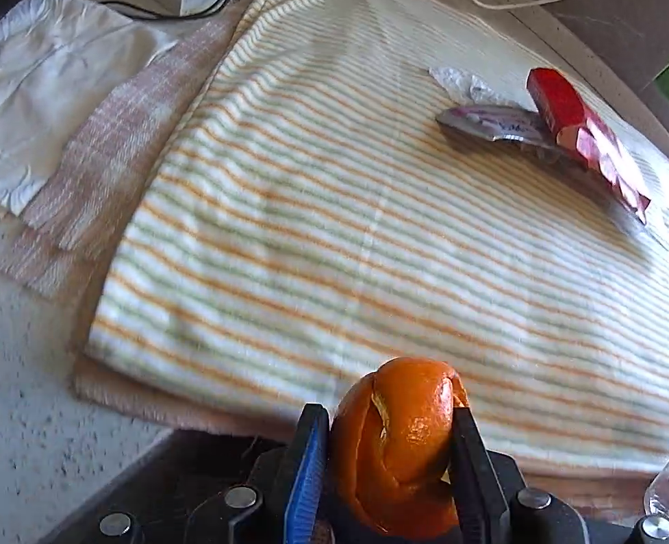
Q: From the viewpoint of this shot, is the spot at [31, 376] under 28 cm away? (Y/N)
A: Y
Q: The spot at [53, 273] — depth (cm)? Answer in a sentence.
A: Relative to the camera, the spot at [53, 273] sits at a depth of 16.3 cm.
Q: Along the optical axis, what's the offset from the spot at [327, 125] to the spot at [388, 86] (cm)? Answer in a sentence.
A: From the viewpoint, the spot at [388, 86] is farther than the spot at [327, 125] by approximately 3.9 cm.
Q: What depth does the camera see the spot at [279, 195] at (cm)? Answer in a sentence.
A: The z-distance from the camera to the spot at [279, 195] is 20.6 cm.
Q: What distance is the spot at [487, 351] from the camera at (cm)? Answer in a sentence.
A: The estimated depth of the spot at [487, 351] from the camera is 20.5 cm.
Q: Is the spot at [539, 175] nearer than 13 cm to the camera or not? (Y/N)
A: N
Q: what's the real distance the spot at [539, 175] to the spot at [279, 195]
Measure in cm. Answer in a sentence.
A: From the spot at [539, 175] to the spot at [279, 195] it is 21.1 cm.
